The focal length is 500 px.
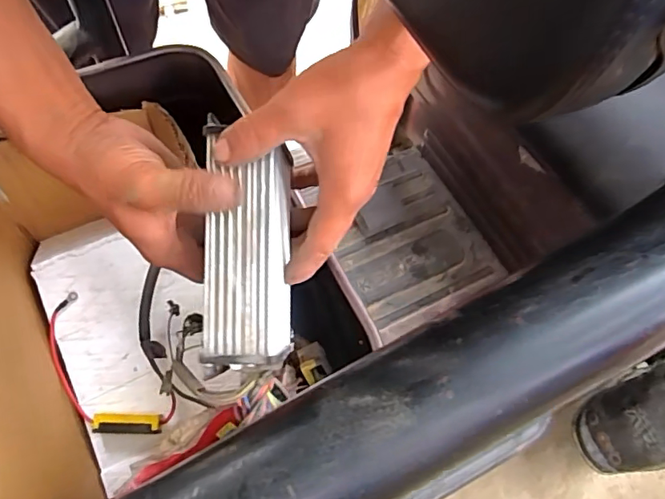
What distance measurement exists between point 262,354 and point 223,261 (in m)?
0.061

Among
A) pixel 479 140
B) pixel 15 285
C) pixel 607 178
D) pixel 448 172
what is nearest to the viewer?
pixel 607 178

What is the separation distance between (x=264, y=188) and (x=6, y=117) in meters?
0.157

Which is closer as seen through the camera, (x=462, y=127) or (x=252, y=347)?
(x=252, y=347)

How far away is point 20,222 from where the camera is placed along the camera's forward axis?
57.4cm

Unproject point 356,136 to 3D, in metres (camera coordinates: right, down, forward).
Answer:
(0.014, -0.065, 0.289)

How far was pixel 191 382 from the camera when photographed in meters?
0.348

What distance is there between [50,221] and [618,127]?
1.952 feet

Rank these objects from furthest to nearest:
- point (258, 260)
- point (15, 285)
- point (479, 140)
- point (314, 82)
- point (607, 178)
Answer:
point (479, 140), point (15, 285), point (607, 178), point (258, 260), point (314, 82)

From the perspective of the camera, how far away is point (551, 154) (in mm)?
448

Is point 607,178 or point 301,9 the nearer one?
point 607,178

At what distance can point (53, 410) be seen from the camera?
0.493 m

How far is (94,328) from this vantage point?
547 millimetres

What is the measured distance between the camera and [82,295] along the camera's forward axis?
552mm

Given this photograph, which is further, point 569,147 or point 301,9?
point 301,9

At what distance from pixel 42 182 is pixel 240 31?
0.286 metres

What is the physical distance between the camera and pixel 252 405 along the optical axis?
33.5cm

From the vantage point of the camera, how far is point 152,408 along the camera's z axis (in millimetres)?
529

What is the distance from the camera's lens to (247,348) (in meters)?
0.306

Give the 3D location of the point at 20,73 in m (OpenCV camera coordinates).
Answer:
(-0.186, -0.105, 0.301)

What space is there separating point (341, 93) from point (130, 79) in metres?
0.342

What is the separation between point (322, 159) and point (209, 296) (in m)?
0.109

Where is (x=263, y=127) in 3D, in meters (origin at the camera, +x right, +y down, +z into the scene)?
(-0.039, -0.070, 0.287)
